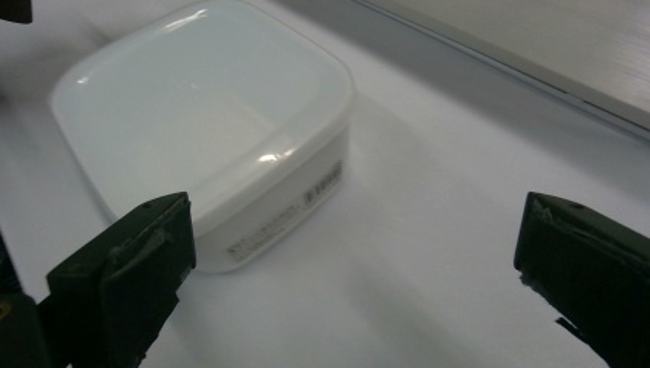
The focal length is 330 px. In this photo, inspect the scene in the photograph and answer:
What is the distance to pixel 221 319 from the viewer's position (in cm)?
15.7

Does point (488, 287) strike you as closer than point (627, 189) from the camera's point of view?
Yes

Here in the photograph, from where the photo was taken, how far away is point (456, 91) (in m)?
0.22

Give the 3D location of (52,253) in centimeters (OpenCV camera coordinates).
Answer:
(-14.8, 3.8, 18.1)

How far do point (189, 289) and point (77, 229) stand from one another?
0.08m

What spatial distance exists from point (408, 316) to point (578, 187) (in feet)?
0.39

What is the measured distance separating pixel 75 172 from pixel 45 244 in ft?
0.16

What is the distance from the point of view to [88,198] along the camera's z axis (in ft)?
0.65

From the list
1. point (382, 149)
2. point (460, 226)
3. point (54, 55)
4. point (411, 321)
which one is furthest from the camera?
point (54, 55)

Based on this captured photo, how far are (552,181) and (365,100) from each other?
120 millimetres

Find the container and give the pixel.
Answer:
[207, 121]

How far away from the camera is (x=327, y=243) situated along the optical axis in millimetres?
174

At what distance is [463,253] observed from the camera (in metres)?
0.17

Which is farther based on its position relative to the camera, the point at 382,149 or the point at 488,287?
the point at 382,149

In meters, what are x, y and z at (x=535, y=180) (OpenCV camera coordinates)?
(0.117, -0.002, 0.184)

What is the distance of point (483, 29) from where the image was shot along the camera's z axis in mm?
226

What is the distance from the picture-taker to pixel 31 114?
239 mm

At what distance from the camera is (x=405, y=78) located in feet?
0.76
